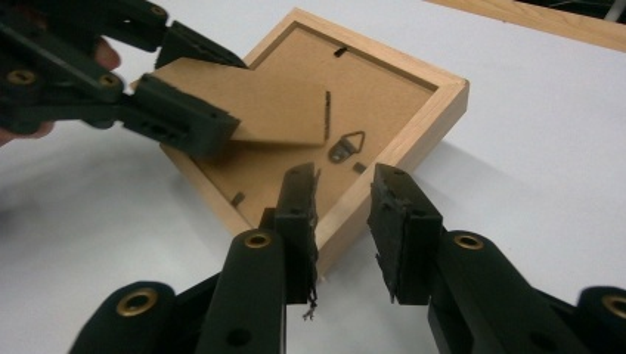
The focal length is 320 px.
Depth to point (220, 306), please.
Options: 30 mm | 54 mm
54 mm
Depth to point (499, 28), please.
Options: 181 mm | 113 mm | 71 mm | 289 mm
289 mm
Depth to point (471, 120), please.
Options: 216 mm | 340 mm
216 mm
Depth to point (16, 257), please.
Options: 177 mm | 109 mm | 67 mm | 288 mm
177 mm
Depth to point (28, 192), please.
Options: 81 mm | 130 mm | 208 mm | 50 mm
208 mm
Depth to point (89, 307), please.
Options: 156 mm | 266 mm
156 mm
